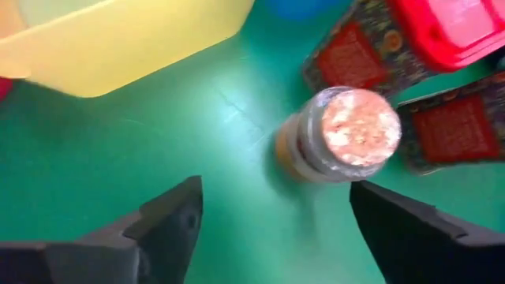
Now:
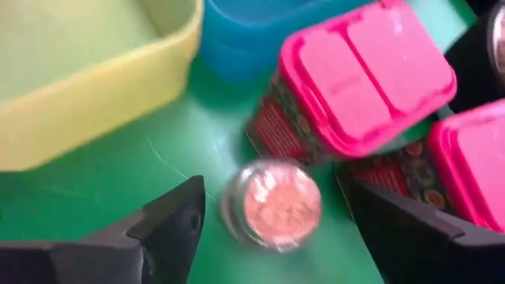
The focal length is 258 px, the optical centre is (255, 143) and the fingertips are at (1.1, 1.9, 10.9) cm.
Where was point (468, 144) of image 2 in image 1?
out of view
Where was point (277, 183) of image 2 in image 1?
[358, 105]
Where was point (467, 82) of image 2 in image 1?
out of view
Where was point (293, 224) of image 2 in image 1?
[367, 148]
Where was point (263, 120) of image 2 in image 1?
[332, 50]
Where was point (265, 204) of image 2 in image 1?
[344, 124]
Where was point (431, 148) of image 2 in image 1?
out of view
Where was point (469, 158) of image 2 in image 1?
out of view
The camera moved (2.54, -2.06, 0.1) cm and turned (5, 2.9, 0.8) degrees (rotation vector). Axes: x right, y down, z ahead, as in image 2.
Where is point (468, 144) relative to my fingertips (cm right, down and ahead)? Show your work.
Match in image 1: out of view, so can't triangulate
Estimated depth ~ 9.2 cm
Right of the camera = (x - centre x) * depth / focal length = (468 - 255) * 9.2 / 258 = 7.6 cm
Down from the camera = (y - centre y) * depth / focal length = (144 - 143) * 9.2 / 258 = 0.0 cm
From the fingertips = (right, down, depth) - fingertips = (7.6, 0.0, 9.2) - (1.1, 1.9, 10.9) = (6.5, -1.9, -1.7) cm
Is that point where the fingertips would close? no
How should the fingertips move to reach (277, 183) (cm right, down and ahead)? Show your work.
Match in image 1: (358, 105)
Lens distortion: small
With the camera's turn undone = (358, 105) rotated by (-5, -2.9, -0.8) degrees = (342, 127)
Parallax in x = 342 - 277 = 65 px
Pixels from centre = 342 - 255 = 87 px
Depth = (focal length * move right - pixels from centre * move ahead) / parallax = (258 * 2.54 - 87 * 0.1) / 65 = (655.32 - 8.7) / 65 = 646.62 / 65 = 9.9 cm
Right of the camera = (x - centre x) * depth / focal length = (277 - 255) * 9.9 / 258 = 0.8 cm
Down from the camera = (y - centre y) * depth / focal length = (183 - 143) * 9.9 / 258 = 1.5 cm
From the fingertips = (right, down, depth) - fingertips = (0.8, 1.5, 9.9) - (1.1, 1.9, 10.9) = (-0.3, -0.4, -1.0) cm
Is that point where the fingertips would close? yes
